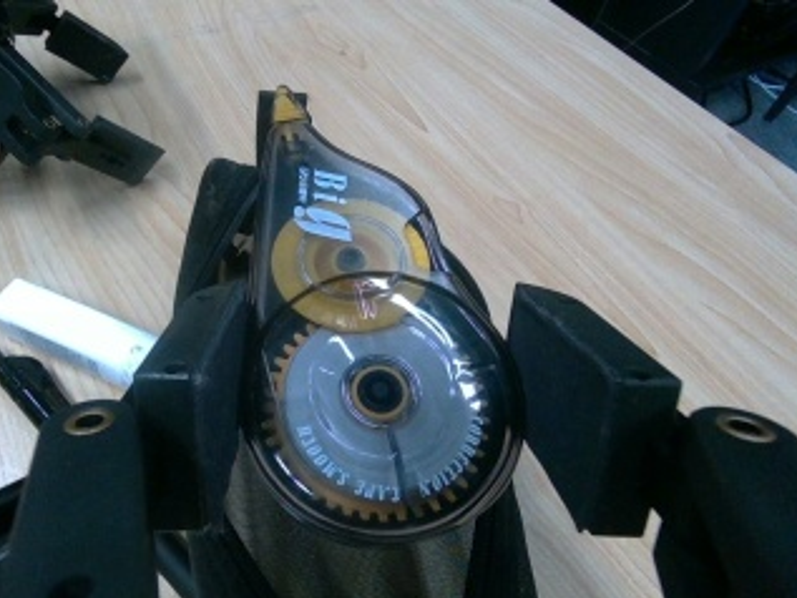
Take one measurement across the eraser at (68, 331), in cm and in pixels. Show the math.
Real size ≈ 2.1 cm
Endpoints: (59, 355), (80, 304)
Apparent size = sqrt((80 - 59)^2 + (355 - 304)^2) = 55 px
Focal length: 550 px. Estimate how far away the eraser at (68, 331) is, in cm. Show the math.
Distance from the camera = focal length * real size / apparent size = 550 * 2.1 / 55 = 21.0 cm
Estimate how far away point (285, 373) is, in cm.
8.7
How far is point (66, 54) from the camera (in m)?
0.312
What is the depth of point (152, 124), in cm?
31.6
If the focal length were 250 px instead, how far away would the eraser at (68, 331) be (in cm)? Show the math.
Distance from the camera = focal length * real size / apparent size = 250 * 2.1 / 55 = 9.5 cm
